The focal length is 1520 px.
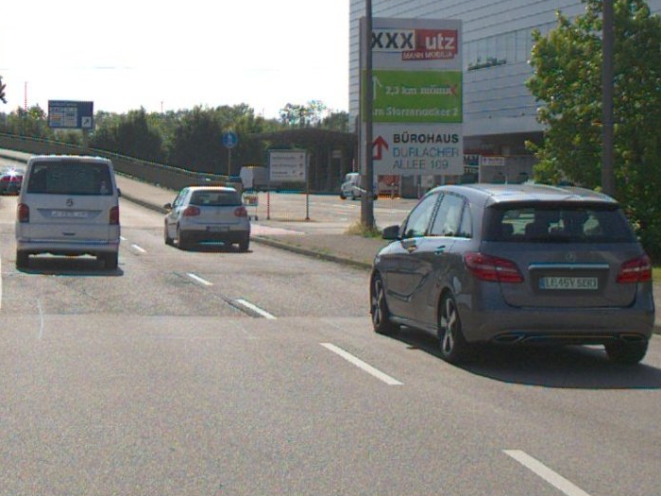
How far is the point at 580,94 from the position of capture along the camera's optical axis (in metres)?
36.0

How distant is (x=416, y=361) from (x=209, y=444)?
4709 mm

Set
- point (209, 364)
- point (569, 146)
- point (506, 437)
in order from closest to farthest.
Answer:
point (506, 437), point (209, 364), point (569, 146)

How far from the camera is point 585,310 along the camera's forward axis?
12683 mm

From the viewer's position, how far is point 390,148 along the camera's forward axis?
43482mm

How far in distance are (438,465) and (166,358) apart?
203 inches

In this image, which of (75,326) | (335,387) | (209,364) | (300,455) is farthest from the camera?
(75,326)

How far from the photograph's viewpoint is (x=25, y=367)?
12.2 metres

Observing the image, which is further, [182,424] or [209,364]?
[209,364]

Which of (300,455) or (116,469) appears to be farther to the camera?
(300,455)

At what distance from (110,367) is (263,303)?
280 inches

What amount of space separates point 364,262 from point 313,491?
2223 cm

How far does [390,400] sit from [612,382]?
7.46 feet

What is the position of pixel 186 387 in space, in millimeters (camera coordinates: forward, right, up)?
(11147, -1051, -973)

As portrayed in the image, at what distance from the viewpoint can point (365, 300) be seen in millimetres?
20071

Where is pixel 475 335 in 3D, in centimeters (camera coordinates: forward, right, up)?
(1302, 120, -70)

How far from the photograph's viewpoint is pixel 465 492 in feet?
25.2

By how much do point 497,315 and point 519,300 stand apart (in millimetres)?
244

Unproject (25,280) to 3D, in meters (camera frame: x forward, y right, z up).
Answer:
(22.03, -4.46, -0.46)

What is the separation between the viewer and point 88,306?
1810 cm

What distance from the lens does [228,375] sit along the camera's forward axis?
12035 millimetres

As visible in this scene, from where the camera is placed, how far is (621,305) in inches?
504

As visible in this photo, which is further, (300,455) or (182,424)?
(182,424)
